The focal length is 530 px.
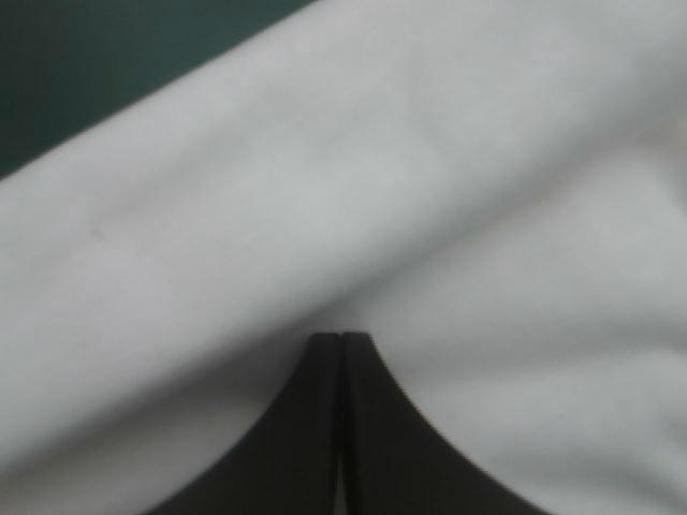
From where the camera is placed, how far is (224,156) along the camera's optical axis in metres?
0.116

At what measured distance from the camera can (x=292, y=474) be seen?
0.218ft

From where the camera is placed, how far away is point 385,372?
0.316 feet

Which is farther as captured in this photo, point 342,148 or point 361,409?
point 342,148

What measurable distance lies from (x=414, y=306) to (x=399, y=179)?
0.031 meters

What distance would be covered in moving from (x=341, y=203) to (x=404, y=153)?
0.019m

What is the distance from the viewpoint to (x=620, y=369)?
0.132 metres

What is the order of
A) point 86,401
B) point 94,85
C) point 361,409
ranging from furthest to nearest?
point 94,85, point 86,401, point 361,409

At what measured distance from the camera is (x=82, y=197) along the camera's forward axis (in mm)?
112

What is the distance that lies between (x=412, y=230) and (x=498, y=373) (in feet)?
0.137

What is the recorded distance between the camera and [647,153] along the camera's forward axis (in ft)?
0.454

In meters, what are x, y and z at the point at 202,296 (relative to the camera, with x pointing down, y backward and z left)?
(0.014, -0.110, 0.028)

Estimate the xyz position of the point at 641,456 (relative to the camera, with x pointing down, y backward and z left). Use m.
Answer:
(0.054, -0.129, -0.073)

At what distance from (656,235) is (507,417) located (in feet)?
0.194

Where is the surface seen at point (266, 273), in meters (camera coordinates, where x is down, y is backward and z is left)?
(0.009, -0.112, 0.015)

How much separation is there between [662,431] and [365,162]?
0.319 ft

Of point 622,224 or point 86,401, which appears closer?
point 86,401

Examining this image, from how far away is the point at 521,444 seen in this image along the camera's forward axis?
127 millimetres

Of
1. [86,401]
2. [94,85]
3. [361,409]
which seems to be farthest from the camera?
[94,85]

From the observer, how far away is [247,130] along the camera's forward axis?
11.8 cm

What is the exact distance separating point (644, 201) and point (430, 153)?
6.0cm

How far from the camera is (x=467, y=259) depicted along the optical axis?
0.131 metres

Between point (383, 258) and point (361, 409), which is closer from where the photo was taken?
point (361, 409)
